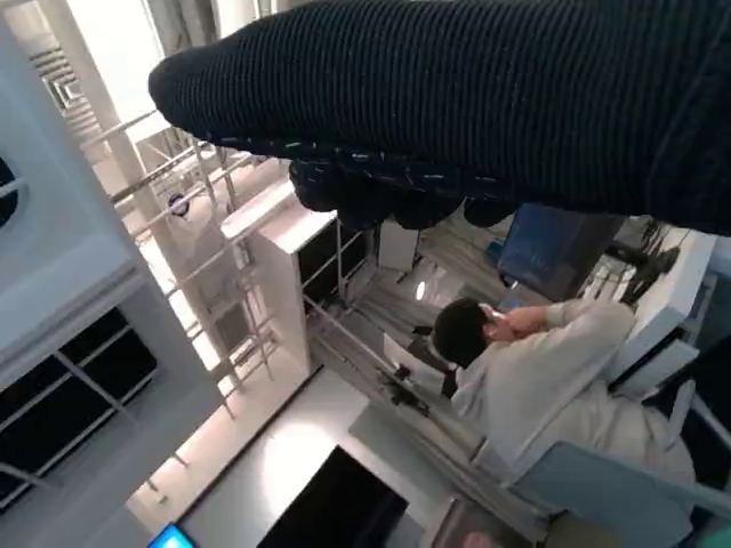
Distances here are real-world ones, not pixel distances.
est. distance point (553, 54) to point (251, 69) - 5 cm
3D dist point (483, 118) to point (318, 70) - 3 cm
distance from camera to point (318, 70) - 7 cm
